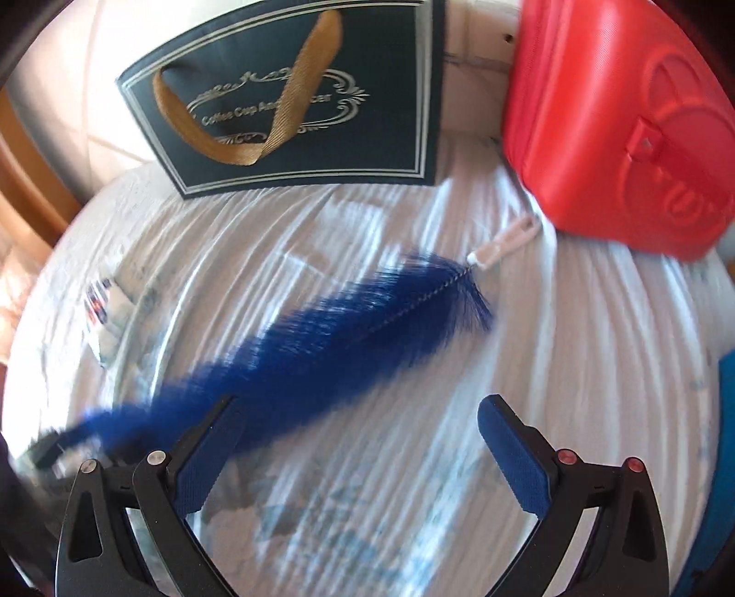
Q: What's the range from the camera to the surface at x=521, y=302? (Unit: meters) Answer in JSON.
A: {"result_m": 0.171}
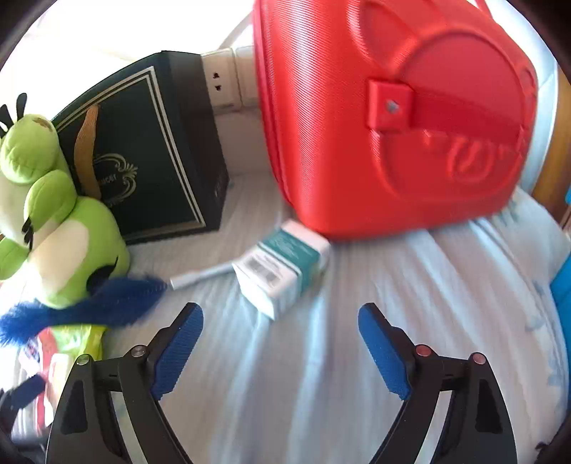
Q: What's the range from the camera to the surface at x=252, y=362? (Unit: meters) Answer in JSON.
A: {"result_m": 0.145}
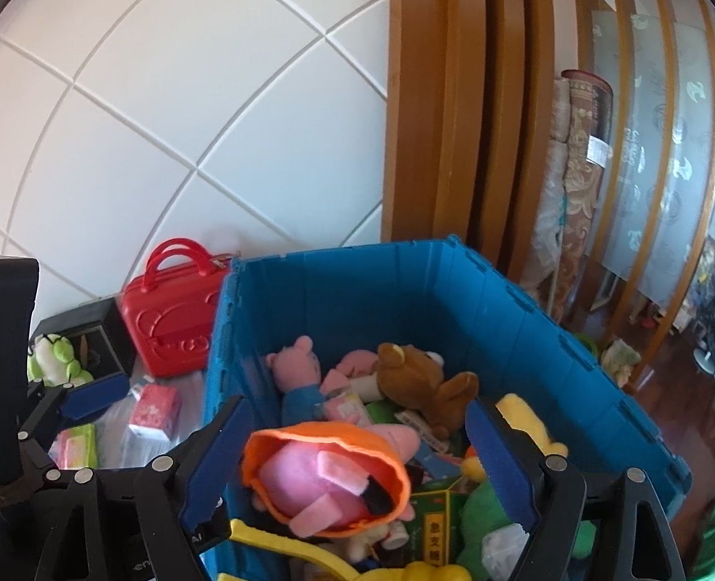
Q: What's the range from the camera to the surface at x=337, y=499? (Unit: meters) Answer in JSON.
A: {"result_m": 0.173}
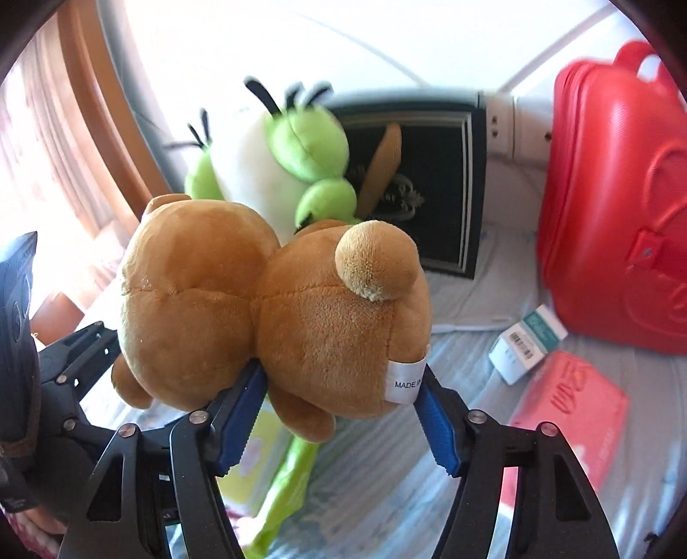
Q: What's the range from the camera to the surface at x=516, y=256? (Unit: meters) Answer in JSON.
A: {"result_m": 0.251}
